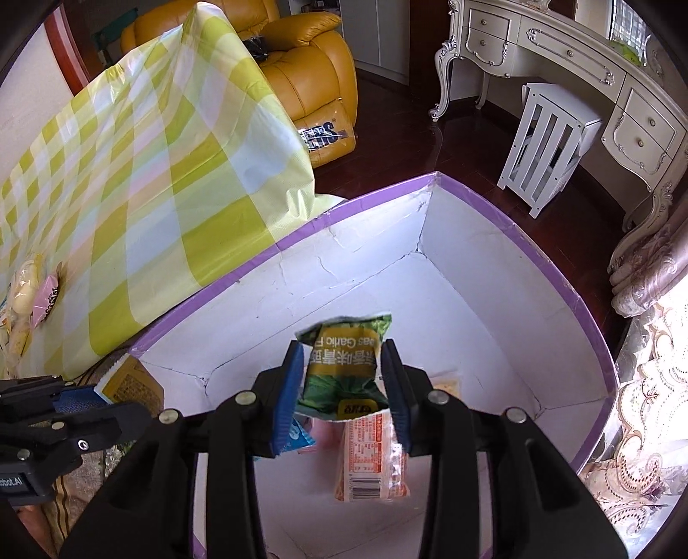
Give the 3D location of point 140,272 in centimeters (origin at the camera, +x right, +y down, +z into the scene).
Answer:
(-14.6, -0.8, 15.0)

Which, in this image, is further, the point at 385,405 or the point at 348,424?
the point at 348,424

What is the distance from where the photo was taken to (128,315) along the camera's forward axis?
0.453 ft

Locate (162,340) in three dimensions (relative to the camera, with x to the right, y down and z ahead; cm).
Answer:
(-13.9, 4.4, 16.7)

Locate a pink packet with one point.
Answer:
(45,295)

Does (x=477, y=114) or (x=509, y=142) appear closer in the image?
(x=509, y=142)

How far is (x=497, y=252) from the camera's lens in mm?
193

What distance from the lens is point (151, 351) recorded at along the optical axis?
0.16 meters

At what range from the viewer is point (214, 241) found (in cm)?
15.4

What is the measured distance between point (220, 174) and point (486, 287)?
0.836 ft

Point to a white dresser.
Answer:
(602, 77)

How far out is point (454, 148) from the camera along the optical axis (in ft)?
3.55

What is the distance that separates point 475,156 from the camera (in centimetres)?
104.8

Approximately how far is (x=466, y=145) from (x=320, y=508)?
1432 millimetres

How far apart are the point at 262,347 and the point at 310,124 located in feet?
2.77

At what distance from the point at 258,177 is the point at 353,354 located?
139mm

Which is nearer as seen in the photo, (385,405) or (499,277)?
(385,405)

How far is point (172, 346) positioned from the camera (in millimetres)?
180

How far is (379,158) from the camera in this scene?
107.3 cm
